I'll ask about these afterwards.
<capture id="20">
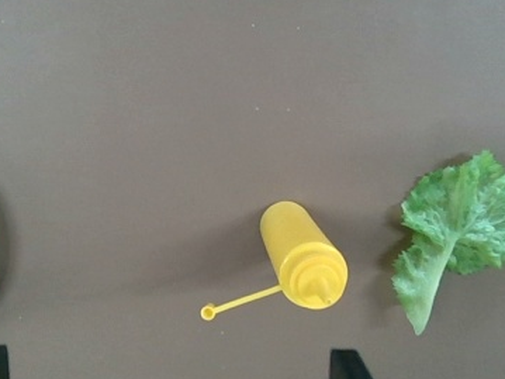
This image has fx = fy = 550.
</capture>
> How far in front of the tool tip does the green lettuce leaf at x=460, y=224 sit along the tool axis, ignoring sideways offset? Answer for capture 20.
329 millimetres.
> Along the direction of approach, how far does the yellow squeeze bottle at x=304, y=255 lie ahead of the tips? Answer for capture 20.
212 millimetres.
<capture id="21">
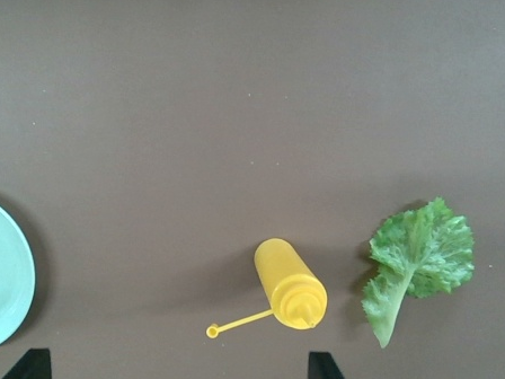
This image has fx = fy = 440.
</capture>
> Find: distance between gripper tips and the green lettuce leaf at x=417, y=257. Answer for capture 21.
404 millimetres.
